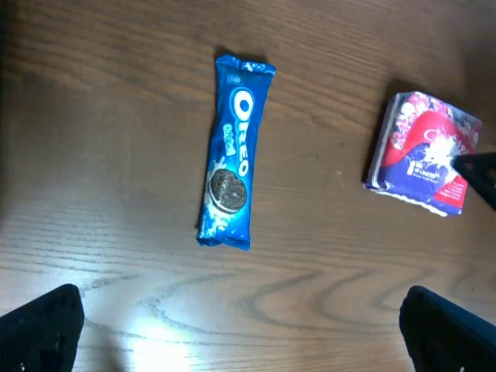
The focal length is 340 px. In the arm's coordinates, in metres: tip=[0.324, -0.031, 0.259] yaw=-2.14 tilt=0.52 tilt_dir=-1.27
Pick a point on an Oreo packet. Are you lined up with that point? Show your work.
Oreo packet: at (244, 76)
Going straight down, the gripper lands at: (148, 201)
Gap right in the image ≈ 0.093 m
Gap up in the image ≈ 0.129 m
Image right, in the arm's axes = (cos(yaw), sin(yaw)) = (cos(-2.14), sin(-2.14)) = (-0.539, -0.842)
Image up, in the arm's axes = (-sin(yaw), cos(yaw)) = (0.842, -0.539)
Move = gap right * image right + gap up * image up = 0.093 * (-0.539, -0.842) + 0.129 * (0.842, -0.539) = (0.058, -0.148) m
New position = tip + move = (0.324, -0.031) + (0.058, -0.148) = (0.382, -0.179) m
Length of the move = sqrt(0.058^2 + (-0.148)^2) = 0.159 m
Lined up (within 0.02 m)? 0.159 >= 0.02, so no
